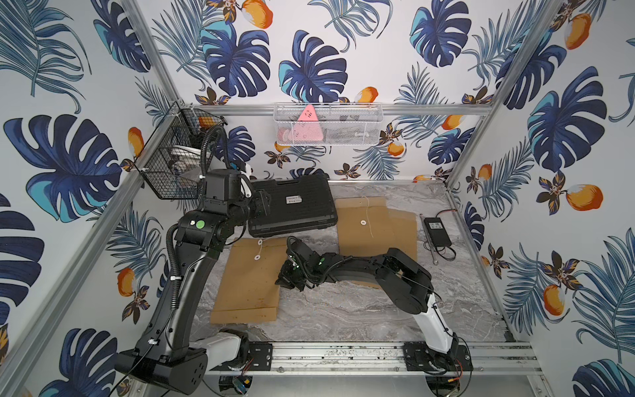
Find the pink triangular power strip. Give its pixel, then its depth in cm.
(307, 128), 93.0 cm
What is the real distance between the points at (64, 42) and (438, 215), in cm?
128.5
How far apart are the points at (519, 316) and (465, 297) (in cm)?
16.9
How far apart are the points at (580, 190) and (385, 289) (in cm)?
58.0
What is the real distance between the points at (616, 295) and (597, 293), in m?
0.039
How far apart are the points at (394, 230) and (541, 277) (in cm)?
48.1
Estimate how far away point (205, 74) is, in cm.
86.8
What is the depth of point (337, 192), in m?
1.202
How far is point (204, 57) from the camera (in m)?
0.822
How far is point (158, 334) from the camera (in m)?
0.380
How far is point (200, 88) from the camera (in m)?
0.905
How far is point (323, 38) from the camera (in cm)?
77.5
